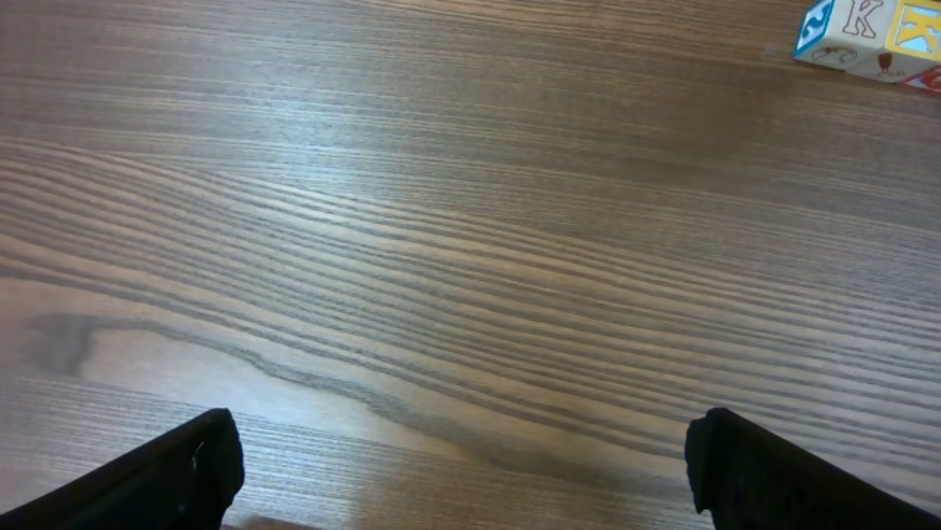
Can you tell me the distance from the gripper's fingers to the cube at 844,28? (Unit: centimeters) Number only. 29.7
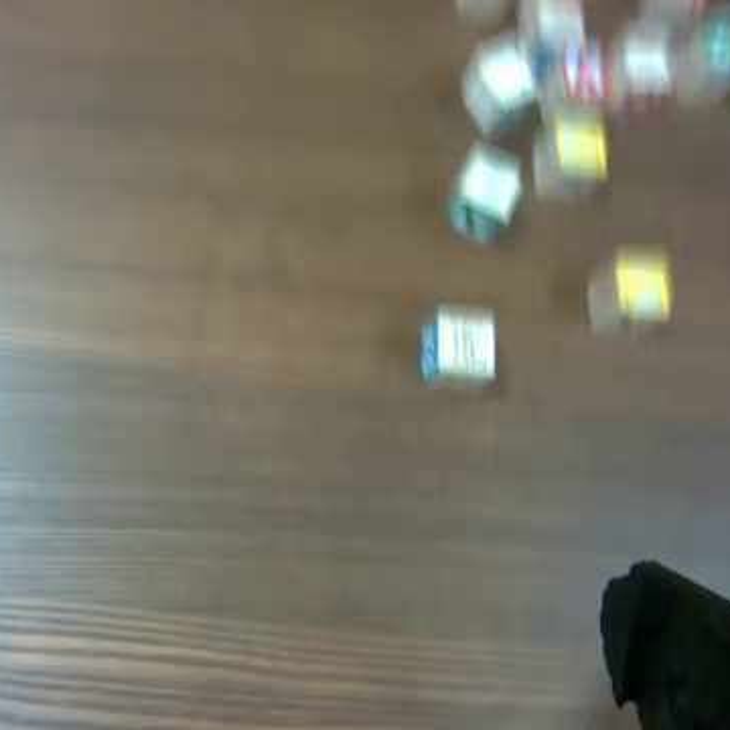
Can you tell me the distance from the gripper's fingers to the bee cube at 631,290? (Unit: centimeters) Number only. 32.5
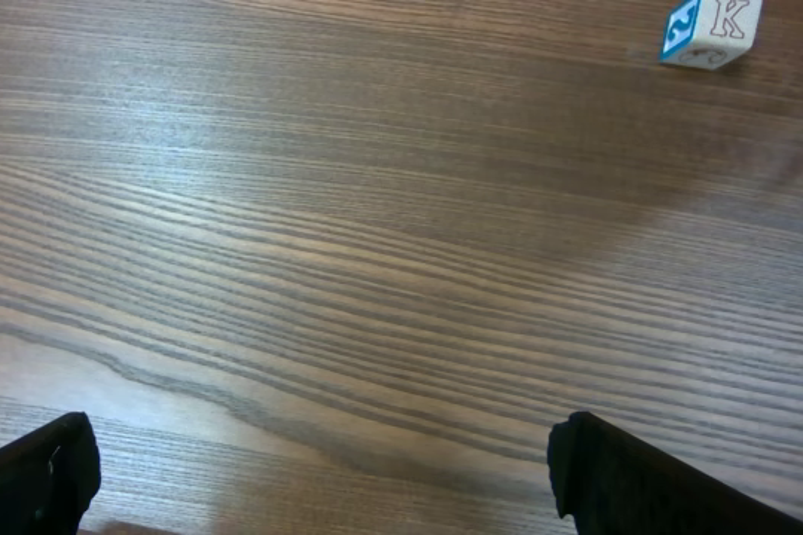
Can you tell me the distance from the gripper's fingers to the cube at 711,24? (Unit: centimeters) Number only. 29.9
